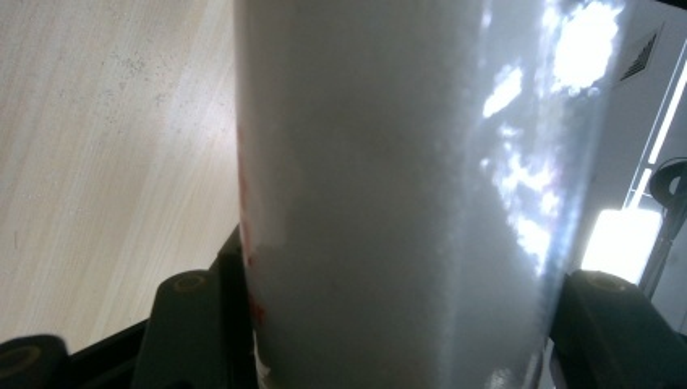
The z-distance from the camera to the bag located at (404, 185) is 5.2 centimeters.
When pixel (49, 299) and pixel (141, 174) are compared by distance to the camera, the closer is pixel (49, 299).
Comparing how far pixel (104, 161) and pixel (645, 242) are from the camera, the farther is pixel (645, 242).
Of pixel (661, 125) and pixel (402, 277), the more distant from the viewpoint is pixel (661, 125).
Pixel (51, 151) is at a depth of 15.0 centimeters.
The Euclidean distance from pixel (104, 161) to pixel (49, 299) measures 7.5 centimeters.
